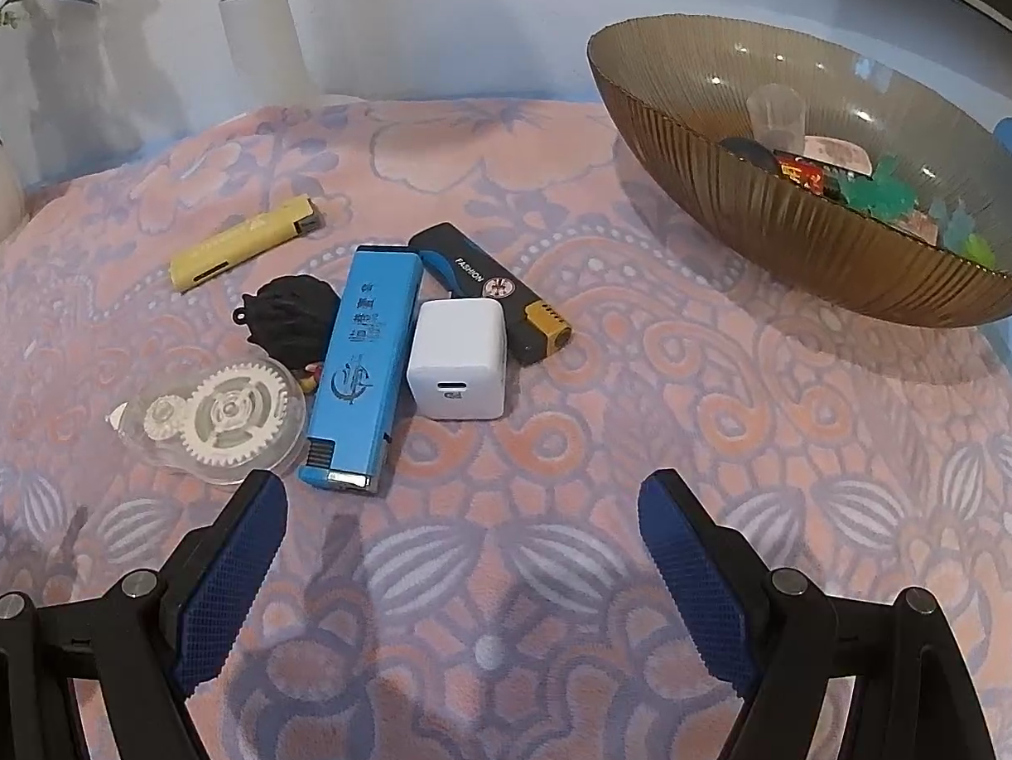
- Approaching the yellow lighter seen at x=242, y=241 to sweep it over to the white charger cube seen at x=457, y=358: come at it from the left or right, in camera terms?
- Left.
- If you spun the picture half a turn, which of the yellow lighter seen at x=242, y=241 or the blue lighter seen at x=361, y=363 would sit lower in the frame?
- The yellow lighter.
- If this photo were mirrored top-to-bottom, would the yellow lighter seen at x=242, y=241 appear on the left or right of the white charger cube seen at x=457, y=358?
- Left.
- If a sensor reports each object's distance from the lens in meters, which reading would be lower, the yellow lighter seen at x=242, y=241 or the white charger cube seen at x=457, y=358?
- The white charger cube.
